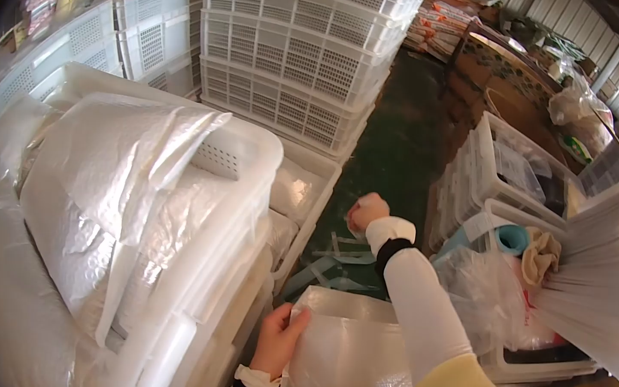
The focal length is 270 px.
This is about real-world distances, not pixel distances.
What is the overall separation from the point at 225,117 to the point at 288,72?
1.904 feet

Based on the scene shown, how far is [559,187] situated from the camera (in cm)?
60.0

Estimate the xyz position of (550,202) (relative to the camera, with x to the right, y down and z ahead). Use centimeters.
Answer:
(77.7, 0.8, 59.7)

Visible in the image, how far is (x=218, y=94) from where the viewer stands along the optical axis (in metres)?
0.867

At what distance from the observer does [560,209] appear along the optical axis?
0.569 m

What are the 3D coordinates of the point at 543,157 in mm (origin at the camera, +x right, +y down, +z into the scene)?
(843, -163, 684)

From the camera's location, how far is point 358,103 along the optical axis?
0.691 metres

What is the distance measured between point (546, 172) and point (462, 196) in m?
0.337

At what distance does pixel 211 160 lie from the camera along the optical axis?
0.249m

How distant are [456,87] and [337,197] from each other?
131.5cm

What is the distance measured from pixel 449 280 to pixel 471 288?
0.134ft

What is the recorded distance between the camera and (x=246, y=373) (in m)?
0.281

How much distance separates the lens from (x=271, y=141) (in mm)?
206

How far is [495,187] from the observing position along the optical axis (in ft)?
1.882

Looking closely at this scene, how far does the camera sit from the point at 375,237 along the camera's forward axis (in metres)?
0.387

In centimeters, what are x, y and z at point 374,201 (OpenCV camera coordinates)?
(11.4, 1.4, 45.5)
